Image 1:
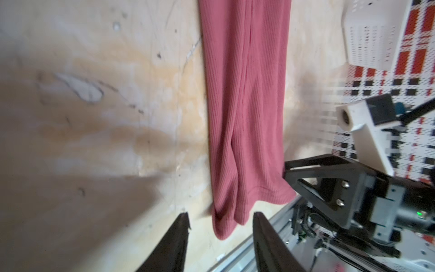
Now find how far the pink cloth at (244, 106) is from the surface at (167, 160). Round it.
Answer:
3 inches
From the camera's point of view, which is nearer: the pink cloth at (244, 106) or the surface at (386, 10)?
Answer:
the pink cloth at (244, 106)
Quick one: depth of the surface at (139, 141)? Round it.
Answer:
4 inches
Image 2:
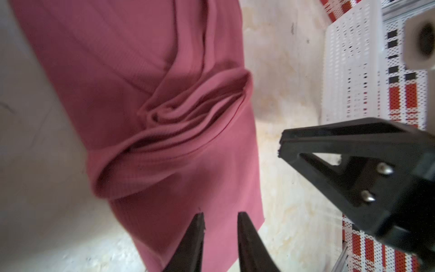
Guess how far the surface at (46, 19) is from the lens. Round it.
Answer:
3 inches
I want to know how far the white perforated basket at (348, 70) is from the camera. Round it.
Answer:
14 inches
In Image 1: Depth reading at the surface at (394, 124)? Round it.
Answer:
7 inches
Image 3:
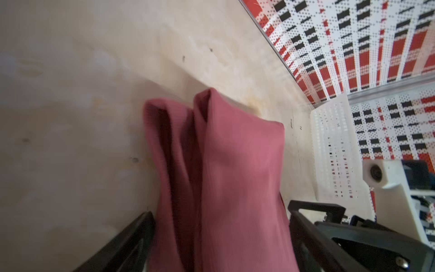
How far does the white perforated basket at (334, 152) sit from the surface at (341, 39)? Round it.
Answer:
11 inches
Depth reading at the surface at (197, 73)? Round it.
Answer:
6 inches
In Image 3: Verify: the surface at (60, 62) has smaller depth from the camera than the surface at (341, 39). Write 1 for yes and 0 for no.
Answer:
1
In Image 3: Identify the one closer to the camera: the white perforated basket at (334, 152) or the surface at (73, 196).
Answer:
the surface at (73, 196)
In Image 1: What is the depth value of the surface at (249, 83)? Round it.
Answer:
5 inches
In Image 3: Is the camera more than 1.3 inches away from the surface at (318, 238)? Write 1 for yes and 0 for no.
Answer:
1
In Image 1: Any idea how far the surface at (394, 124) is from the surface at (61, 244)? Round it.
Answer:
12 inches
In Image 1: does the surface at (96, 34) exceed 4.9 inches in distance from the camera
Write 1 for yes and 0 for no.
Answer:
0
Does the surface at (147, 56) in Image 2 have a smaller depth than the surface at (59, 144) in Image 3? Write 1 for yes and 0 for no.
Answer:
0
